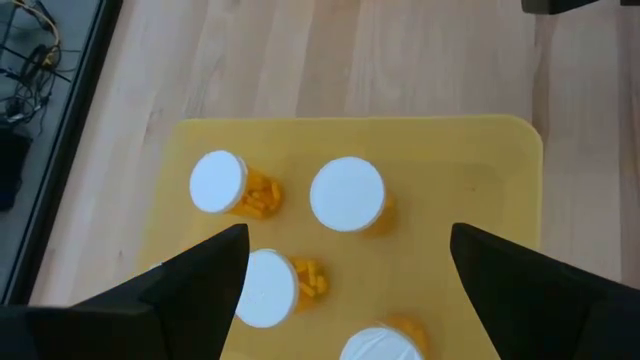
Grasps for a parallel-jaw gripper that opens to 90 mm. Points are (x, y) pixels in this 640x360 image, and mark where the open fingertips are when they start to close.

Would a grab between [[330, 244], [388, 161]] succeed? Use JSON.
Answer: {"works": true}

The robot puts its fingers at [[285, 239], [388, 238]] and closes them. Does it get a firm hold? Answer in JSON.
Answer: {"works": false, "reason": "slips"}

